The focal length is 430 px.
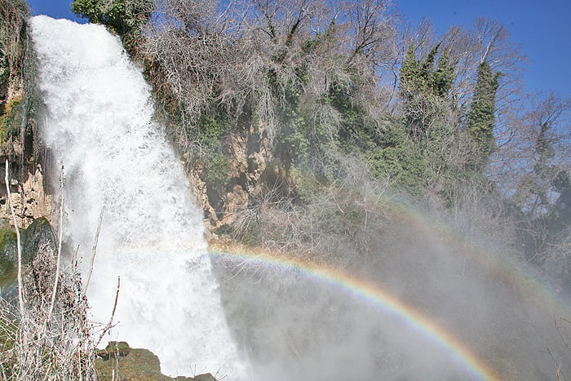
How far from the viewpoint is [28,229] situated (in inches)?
360

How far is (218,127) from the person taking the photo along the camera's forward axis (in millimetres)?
12250

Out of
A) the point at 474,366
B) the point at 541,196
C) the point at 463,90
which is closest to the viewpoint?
the point at 474,366

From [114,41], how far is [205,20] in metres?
2.63

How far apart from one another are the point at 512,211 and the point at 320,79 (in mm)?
10321

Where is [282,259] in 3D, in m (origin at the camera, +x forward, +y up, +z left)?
(12.32, -2.01, 0.08)

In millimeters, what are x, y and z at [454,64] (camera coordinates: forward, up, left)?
(23297, 6881, -9272)

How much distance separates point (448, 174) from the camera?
16.4 m

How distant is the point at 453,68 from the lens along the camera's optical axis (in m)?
22.4

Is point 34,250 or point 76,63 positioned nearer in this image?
point 34,250

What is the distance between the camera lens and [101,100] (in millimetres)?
10219

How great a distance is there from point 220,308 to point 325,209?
14.3 ft

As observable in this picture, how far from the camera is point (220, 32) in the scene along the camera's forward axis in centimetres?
1269

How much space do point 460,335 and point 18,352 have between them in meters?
13.2

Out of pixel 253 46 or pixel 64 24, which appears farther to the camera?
pixel 253 46

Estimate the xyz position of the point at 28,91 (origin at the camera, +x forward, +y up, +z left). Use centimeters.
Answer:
(947, 220, 571)

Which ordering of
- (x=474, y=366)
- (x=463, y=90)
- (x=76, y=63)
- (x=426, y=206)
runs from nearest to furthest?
1. (x=76, y=63)
2. (x=474, y=366)
3. (x=426, y=206)
4. (x=463, y=90)

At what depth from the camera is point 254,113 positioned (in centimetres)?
1247

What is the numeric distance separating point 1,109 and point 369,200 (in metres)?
9.94

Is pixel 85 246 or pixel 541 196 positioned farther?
pixel 541 196

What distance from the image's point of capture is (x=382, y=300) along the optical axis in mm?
13211

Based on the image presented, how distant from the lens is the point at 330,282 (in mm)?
12477

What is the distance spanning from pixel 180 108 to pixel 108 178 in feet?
9.99
